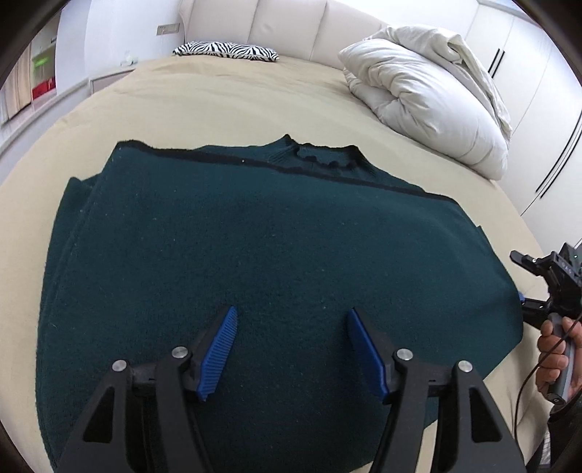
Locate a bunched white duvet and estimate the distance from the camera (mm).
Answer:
(429, 94), 341 mm

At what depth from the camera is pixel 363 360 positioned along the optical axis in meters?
0.09

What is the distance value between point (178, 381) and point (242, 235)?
94 mm

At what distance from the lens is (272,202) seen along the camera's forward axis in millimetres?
153

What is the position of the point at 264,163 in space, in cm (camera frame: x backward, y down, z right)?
(-18.4, -7.9, -2.3)

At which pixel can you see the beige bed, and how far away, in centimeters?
(236, 102), 30.9 centimeters

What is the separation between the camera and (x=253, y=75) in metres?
0.49

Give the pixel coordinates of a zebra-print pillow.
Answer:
[225, 51]

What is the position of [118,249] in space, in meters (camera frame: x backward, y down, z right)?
(-0.109, -0.003, -0.107)

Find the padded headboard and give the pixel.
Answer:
(283,21)

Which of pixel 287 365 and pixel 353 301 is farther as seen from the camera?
pixel 353 301

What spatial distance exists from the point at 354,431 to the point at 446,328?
101 millimetres

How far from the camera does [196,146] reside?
0.20 meters

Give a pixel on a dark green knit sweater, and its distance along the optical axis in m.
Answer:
(254,262), 0.127 m

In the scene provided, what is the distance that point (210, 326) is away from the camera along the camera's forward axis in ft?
0.29

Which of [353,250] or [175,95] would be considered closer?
[353,250]

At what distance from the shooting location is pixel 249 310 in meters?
0.11

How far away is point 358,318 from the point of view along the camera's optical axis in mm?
102

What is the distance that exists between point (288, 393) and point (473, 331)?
16.2cm

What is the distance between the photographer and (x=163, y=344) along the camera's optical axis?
0.09 meters

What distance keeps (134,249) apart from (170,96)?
0.35 metres

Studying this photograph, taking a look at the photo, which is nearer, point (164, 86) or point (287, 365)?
point (287, 365)
